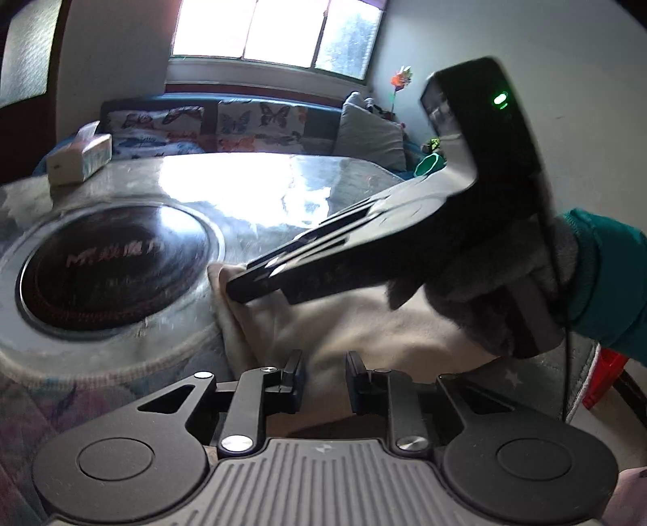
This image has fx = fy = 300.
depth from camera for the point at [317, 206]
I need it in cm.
Around 42.7cm.
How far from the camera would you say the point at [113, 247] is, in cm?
Around 25.8cm.
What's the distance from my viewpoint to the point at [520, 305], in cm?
Around 14.0cm.
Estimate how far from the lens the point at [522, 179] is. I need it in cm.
Around 9.3cm.
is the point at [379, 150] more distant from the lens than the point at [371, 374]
Yes.
